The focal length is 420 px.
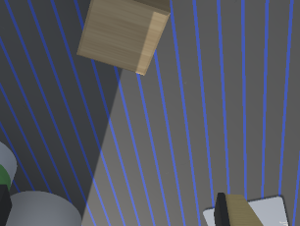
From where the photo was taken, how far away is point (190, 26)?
0.206 metres

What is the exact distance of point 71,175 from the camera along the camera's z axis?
0.274 meters

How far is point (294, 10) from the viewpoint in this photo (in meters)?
0.200

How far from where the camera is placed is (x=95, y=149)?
0.849 ft

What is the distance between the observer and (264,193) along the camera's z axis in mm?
280

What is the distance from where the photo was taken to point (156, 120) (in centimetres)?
24.3

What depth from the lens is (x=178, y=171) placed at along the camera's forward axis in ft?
0.882

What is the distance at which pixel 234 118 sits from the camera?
241 mm
